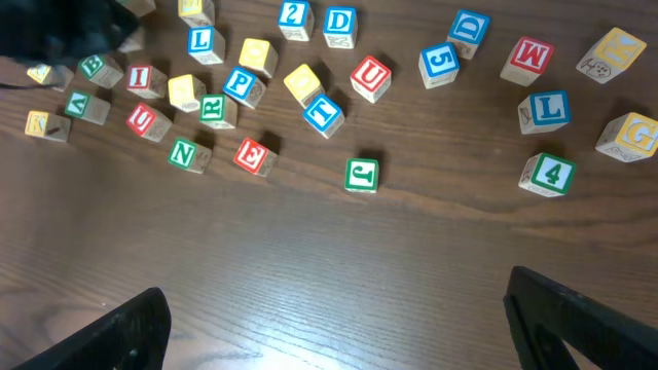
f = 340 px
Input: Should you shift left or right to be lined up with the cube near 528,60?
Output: Should be right.
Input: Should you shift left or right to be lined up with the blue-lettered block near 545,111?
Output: Should be right.
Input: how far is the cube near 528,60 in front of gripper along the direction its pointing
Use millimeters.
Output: Looks like 253 mm.
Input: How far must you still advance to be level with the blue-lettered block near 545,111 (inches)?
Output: Around 8.9 in forward.
